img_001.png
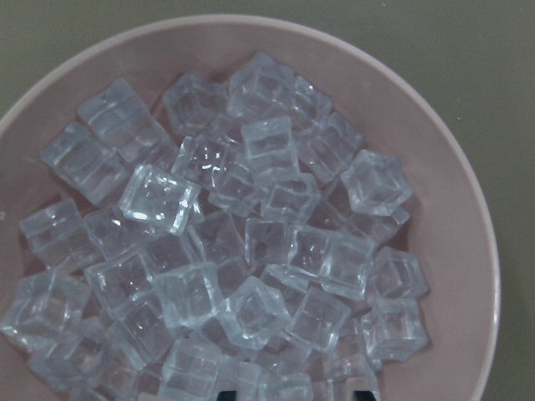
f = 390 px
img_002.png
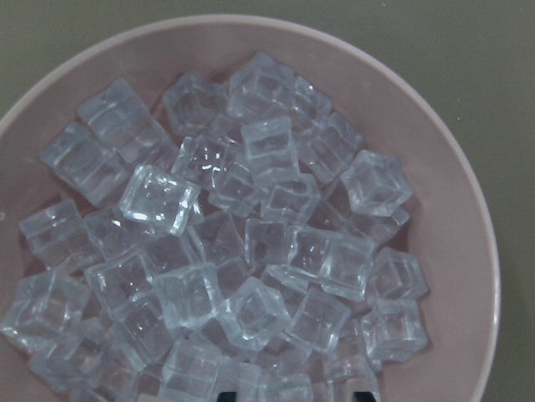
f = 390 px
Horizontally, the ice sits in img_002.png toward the left.
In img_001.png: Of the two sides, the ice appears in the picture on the left.
